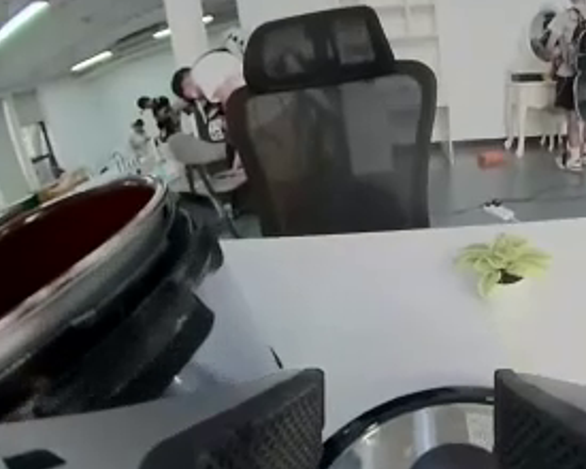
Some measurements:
Quick one: the spot at (229, 148) or the spot at (552, 205), which is farther out from the camera? Use a full sentence.
Depth comparison of the spot at (552, 205) and the spot at (229, 148): the farther is the spot at (229, 148).
Please determine how far apart the spot at (350, 150) and the spot at (229, 148) are. Use inches. Use a full sentence.
The 3D distance between the spot at (350, 150) and the spot at (229, 148) comes to 77.5 inches.
distance camera the spot at (322, 335)
Use inches. Use a full sentence.
The spot at (322, 335) sits 13.8 inches from the camera.
